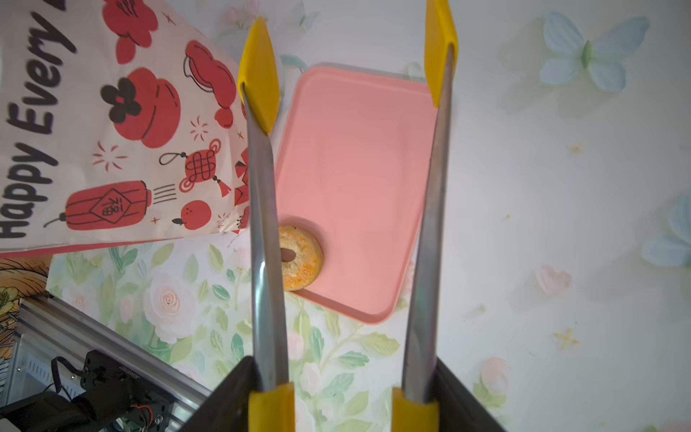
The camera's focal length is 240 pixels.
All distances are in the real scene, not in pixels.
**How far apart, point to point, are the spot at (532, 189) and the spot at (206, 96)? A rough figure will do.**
They're about 15 inches apart.

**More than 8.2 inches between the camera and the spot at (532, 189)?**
yes

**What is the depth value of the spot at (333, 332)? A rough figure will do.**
Around 14 inches.

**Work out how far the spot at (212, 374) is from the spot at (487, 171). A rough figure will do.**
Approximately 20 inches.

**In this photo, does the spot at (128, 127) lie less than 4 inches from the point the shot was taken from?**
no

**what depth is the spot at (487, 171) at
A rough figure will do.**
It's about 12 inches away.

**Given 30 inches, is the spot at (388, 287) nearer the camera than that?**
yes

